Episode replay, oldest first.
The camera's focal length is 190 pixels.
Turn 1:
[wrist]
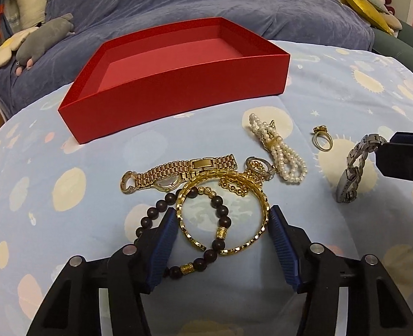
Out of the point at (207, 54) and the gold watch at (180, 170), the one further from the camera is the point at (207, 54).
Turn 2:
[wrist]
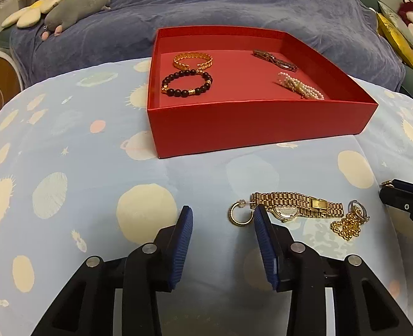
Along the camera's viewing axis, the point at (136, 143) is 168 mm out.
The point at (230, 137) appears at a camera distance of 153 mm.
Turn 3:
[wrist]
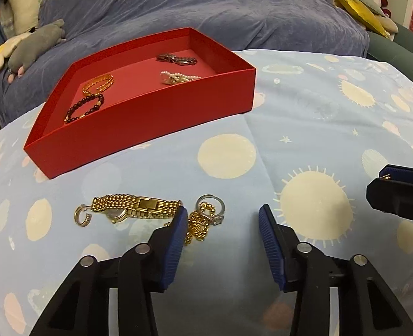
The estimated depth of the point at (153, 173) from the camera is 159 mm.
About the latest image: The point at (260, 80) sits 229 mm from the camera.
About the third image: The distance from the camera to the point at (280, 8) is 698 mm.
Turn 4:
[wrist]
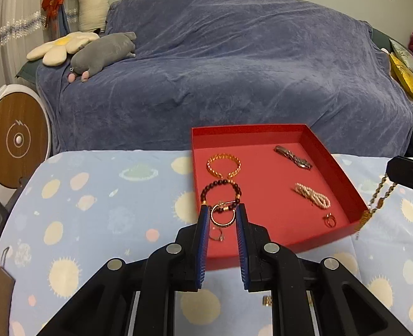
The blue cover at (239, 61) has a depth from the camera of 835 mm.
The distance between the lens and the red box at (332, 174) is 292 mm.
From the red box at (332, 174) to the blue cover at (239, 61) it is 758 mm.
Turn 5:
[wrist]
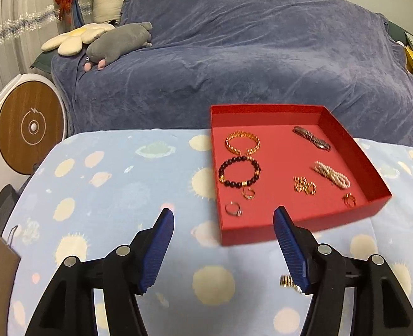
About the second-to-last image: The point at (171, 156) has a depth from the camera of 373 mm.
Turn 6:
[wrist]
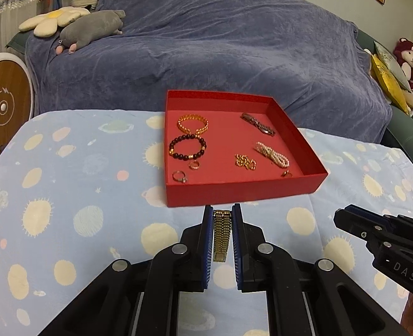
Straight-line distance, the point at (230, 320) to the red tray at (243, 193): 161 mm.
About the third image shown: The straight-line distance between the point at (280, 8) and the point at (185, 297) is 1146 mm.
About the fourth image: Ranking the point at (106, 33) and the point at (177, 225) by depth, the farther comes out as the point at (106, 33).
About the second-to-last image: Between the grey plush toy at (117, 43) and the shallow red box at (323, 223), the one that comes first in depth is the shallow red box.
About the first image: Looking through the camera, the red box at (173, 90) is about 166 mm away.
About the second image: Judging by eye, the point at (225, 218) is 130 mm from the camera.
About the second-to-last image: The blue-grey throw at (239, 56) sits 746 mm from the camera.
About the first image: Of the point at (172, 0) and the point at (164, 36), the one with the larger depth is the point at (172, 0).
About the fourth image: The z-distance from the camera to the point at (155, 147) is 890 mm.
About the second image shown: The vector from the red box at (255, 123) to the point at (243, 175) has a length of 42 mm.
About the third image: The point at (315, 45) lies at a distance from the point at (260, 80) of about 776 mm.
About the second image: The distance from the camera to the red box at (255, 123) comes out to 145 mm.
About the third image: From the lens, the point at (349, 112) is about 187 mm away.
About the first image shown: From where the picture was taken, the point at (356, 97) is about 190 mm away.
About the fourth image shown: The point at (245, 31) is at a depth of 903 mm.
